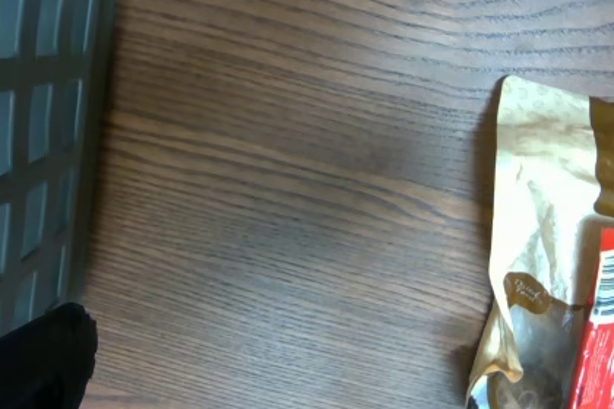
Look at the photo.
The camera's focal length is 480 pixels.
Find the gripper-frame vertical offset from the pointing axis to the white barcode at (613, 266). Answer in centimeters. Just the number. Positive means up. -5.2
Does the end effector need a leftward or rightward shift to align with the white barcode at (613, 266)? right
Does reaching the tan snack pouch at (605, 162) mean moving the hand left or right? right
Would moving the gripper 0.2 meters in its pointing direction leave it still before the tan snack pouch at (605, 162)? no
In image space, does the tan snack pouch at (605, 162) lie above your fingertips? yes
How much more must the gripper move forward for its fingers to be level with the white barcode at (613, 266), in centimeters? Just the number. 8.7
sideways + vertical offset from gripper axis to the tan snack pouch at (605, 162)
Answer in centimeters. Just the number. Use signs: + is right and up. [11.8, -2.3]
